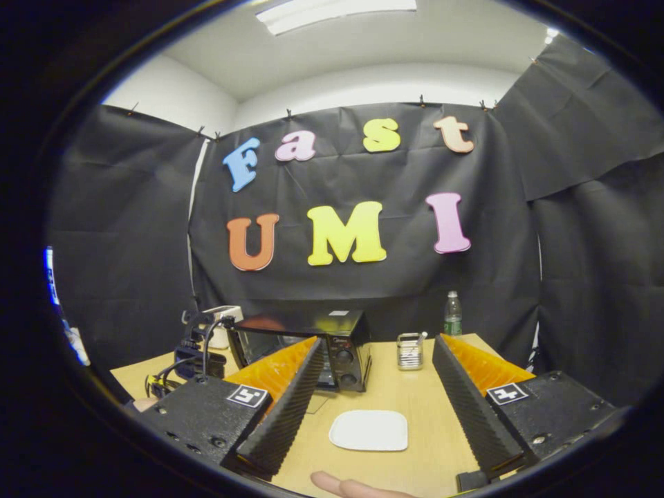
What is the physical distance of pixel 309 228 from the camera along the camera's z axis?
107.8cm

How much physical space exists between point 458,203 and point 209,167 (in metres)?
1.590

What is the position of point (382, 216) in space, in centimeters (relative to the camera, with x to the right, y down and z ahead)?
(23.1, -16.9, 99.5)

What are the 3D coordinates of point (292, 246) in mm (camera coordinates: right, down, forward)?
(-196, -14, 1077)

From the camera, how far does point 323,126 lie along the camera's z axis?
1143 mm

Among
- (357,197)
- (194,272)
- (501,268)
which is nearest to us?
(501,268)

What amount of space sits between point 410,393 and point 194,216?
4.930ft

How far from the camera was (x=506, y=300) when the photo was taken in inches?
28.44

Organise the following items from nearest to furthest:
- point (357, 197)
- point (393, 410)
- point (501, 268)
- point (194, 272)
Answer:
point (393, 410) → point (501, 268) → point (357, 197) → point (194, 272)

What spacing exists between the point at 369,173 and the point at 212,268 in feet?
3.444

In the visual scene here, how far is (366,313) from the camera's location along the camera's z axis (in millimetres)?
936

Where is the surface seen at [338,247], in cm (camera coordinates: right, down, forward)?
(3.0, -0.9, 103.0)

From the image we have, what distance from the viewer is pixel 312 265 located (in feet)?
3.424

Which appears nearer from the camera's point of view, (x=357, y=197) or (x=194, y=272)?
(x=357, y=197)

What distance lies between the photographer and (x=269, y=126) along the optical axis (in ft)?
4.076

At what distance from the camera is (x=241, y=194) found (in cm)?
120.7

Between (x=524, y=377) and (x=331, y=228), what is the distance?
3.345ft

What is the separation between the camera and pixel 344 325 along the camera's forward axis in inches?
19.80

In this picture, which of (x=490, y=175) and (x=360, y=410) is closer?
(x=360, y=410)

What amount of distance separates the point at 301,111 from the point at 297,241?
102.5 cm

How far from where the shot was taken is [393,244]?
3.130ft

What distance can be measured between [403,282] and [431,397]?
60.1 cm

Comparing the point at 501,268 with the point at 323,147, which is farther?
the point at 323,147
